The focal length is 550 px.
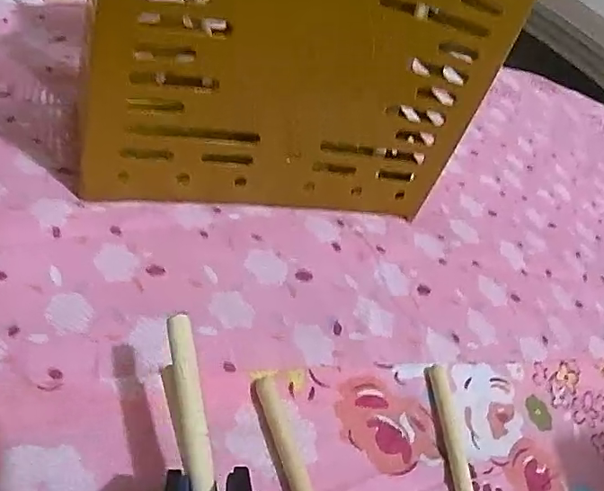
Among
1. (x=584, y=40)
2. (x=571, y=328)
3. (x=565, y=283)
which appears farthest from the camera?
(x=584, y=40)

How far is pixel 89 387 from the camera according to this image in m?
0.144

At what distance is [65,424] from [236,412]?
5.0cm

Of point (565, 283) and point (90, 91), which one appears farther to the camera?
point (565, 283)

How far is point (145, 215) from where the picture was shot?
0.653 ft

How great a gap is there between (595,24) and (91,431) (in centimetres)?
129.9

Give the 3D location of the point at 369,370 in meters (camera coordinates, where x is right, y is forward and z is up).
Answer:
(0.023, 0.183, -0.041)

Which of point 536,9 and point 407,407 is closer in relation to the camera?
point 407,407

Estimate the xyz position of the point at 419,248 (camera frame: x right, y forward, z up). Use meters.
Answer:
(0.051, 0.240, 0.000)

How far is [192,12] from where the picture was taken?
15.8cm

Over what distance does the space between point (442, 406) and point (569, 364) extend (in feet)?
0.283

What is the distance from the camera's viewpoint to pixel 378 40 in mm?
185

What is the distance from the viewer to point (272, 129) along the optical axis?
0.660ft

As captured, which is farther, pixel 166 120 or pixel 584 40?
pixel 584 40

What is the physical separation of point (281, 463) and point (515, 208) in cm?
21.7

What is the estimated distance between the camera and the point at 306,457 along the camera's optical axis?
15.3cm

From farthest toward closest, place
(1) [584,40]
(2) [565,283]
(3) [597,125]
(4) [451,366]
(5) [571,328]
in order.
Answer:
1. (1) [584,40]
2. (3) [597,125]
3. (2) [565,283]
4. (5) [571,328]
5. (4) [451,366]

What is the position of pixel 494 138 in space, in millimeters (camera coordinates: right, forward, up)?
(133, 364, 77)

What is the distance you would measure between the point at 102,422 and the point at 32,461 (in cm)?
2.3

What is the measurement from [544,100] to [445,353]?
0.368 metres

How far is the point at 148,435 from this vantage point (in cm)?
14.1

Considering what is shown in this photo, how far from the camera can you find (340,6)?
17.0 cm

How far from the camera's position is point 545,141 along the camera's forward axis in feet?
1.313
